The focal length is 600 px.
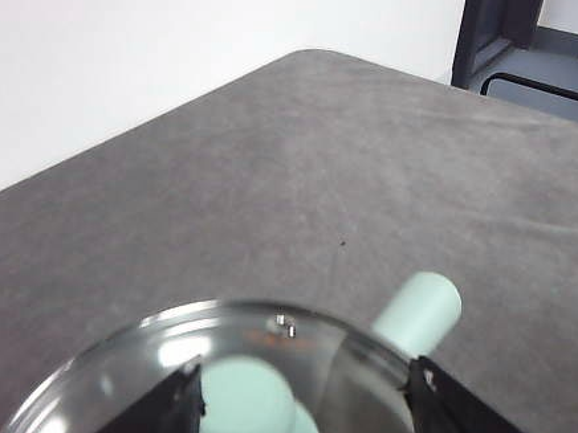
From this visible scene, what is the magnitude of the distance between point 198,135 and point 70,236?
0.653ft

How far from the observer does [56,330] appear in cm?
42.4

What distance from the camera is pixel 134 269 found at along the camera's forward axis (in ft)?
1.570

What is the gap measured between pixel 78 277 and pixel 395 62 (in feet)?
2.830

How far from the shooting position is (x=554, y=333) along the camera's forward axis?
1.445 ft

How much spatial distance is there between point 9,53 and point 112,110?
0.419 ft

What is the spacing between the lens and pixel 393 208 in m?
0.562

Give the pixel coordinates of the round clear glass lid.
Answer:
(137, 372)

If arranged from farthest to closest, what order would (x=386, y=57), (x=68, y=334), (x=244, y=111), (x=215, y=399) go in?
(x=386, y=57)
(x=244, y=111)
(x=68, y=334)
(x=215, y=399)

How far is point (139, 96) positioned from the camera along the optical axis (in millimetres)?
659

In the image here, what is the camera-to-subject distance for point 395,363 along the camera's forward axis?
234mm

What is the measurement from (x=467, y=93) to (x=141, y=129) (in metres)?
0.411

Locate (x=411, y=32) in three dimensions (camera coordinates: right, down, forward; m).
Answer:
(0.238, -0.357, 1.174)

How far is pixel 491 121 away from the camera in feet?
2.344

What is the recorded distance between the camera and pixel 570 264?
0.506m

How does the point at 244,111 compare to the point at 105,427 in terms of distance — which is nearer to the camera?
the point at 105,427

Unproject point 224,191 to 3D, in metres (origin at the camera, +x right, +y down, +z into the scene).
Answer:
(-0.061, -0.024, 0.573)

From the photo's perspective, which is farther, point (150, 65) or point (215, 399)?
point (150, 65)
